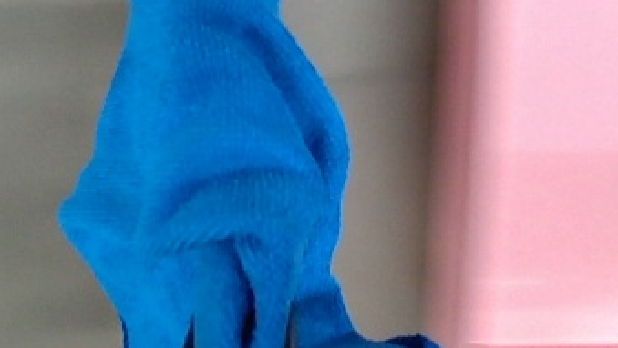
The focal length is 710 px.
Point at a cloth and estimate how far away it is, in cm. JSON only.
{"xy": [199, 214], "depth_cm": 13.2}
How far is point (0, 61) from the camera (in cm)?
34.7
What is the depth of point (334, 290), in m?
0.162
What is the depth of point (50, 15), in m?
0.343
